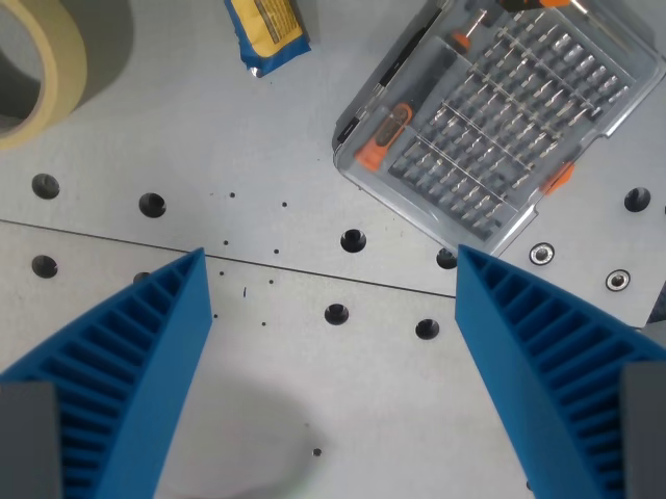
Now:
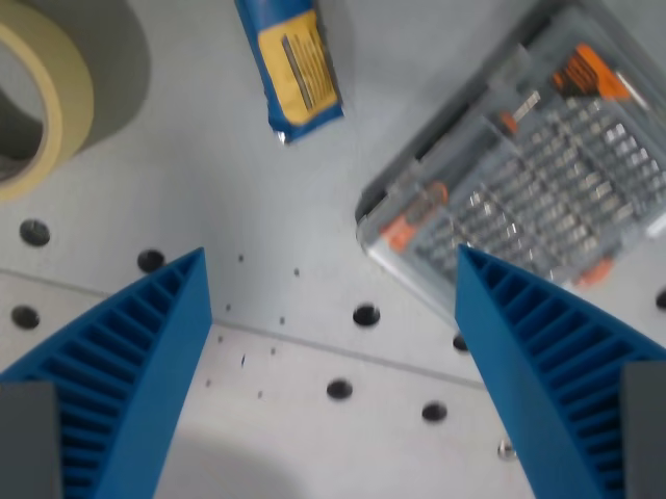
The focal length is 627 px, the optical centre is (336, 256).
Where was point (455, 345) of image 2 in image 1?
[439, 262]
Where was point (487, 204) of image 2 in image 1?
[451, 120]
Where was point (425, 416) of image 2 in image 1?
[418, 335]
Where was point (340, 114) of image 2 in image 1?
[308, 48]
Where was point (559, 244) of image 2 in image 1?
[523, 153]
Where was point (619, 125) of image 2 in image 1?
[565, 33]
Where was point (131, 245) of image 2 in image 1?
[133, 192]
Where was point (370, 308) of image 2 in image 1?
[356, 233]
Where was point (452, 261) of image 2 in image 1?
[424, 178]
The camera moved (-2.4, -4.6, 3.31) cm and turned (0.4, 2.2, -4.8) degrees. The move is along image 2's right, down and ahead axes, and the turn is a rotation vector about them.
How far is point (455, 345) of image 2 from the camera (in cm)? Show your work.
Same point in image 1: (439, 262)
Lens distortion: small
With the camera's turn undone = (439, 262) rotated by (-0.4, -2.2, 4.8) degrees = (413, 274)
Parallax in y = 274 - 345 = -71 px
Pixels from centre = 274 - 256 = 18 px
Depth = (focal length * move down - pixels from centre * move ahead) / parallax = (627 * (-4.6) - 18 * 3.31) / (-71) = (-2884.2 - 59.58) / (-71) = -2943.78 / (-71) = 41.5 cm
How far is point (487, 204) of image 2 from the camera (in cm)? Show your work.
Same point in image 1: (451, 120)
Lens distortion: small
With the camera's turn undone = (451, 120) rotated by (-0.4, -2.2, 4.8) degrees = (437, 134)
Parallax in y = 134 - 204 = -70 px
Pixels from centre = 134 - 256 = -122 px
Depth = (focal length * move down - pixels from centre * move ahead) / parallax = (627 * (-4.6) - (-122) * 3.31) / (-70) = (-2884.2 - (-403.82)) / (-70) = -2480.38 / (-70) = 35.4 cm
